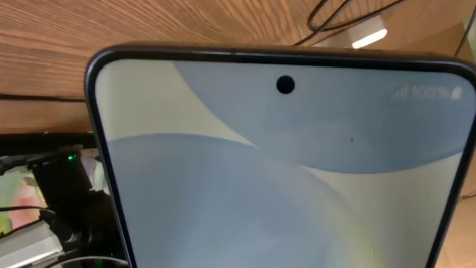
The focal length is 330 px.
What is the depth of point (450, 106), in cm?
6.1
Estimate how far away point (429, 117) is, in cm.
6.2
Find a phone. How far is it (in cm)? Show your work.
Location: (287, 152)
Opposite edges: (115, 204), (454, 204)
Span in the image = 454 − 115 = 339 px
True span ≈ 7.4 cm
Depth = focal length × true span ÷ span in the image = 330 × 7.4 ÷ 339 = 7.2 cm
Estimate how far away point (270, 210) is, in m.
0.072
